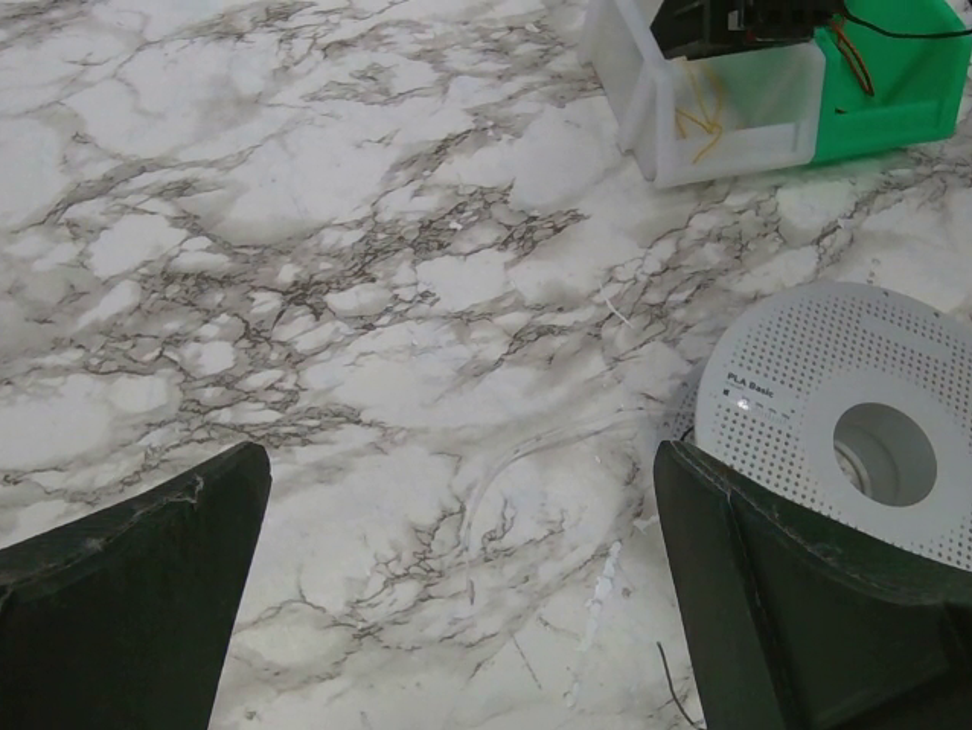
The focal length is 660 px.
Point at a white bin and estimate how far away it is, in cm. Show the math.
Position in the image: (767, 83)
Edges: (603, 87), (818, 111)
Size in pixels = √((818 − 603)² + (111 − 87)²) = 216 px
Actual size ≈ 14.8 cm
Depth = focal length × actual size / size in pixels = 660 × 14.8 / 216 = 45.2 cm
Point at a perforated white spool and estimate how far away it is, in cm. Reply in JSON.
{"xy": [838, 346], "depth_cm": 35.3}
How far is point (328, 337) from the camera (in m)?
0.397
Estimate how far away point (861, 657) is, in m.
0.069
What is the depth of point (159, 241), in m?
0.411
